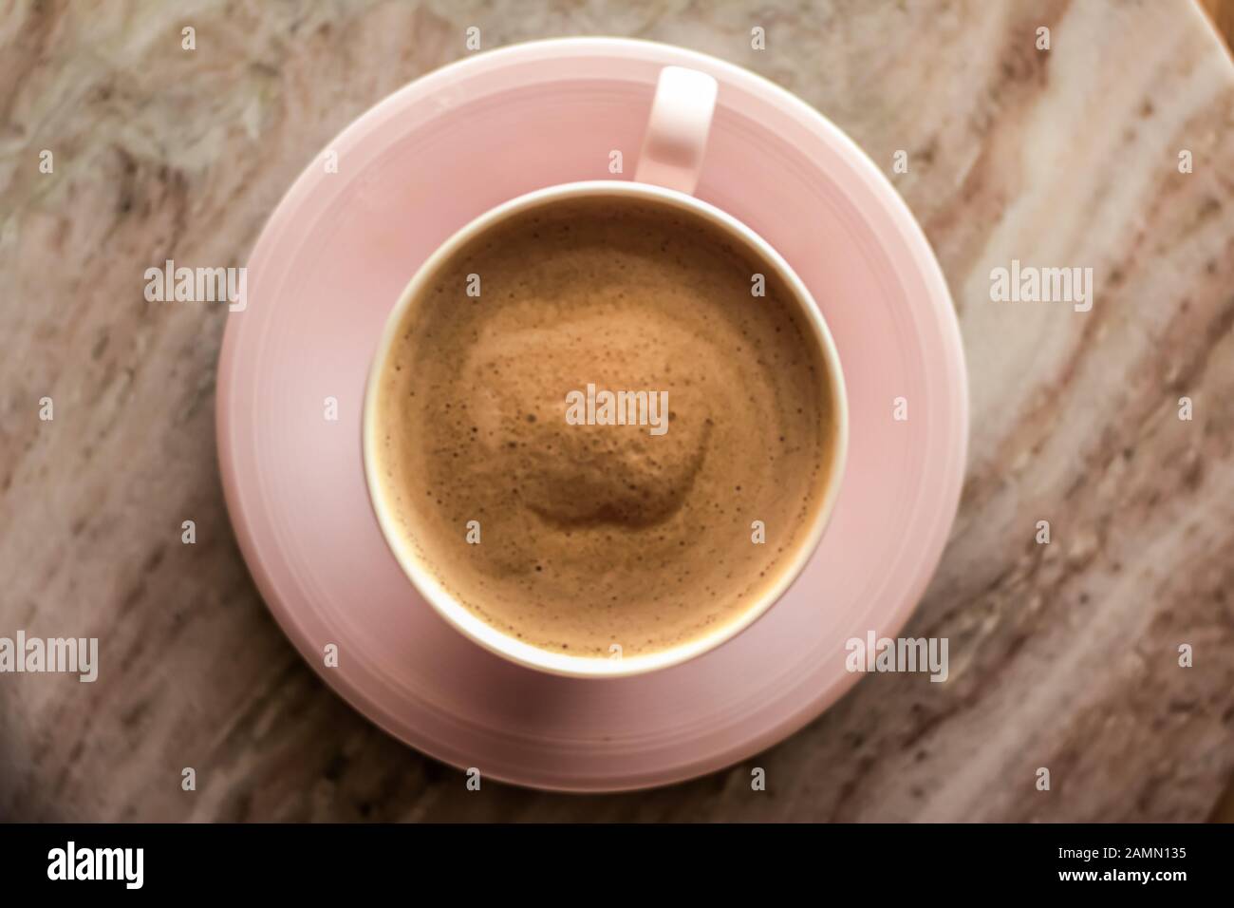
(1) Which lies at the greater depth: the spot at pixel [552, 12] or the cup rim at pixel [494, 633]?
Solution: The spot at pixel [552, 12] lies farther out.
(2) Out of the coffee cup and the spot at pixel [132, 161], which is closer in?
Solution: It looks like the coffee cup is nearer.
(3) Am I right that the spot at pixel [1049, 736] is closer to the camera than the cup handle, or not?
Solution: No
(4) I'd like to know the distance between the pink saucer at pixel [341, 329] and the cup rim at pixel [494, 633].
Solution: It comes to 2.7 inches.
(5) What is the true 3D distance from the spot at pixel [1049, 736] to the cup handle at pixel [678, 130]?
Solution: Roughly 6.3 inches.
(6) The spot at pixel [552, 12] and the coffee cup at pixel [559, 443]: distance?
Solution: It comes to 4.2 inches.
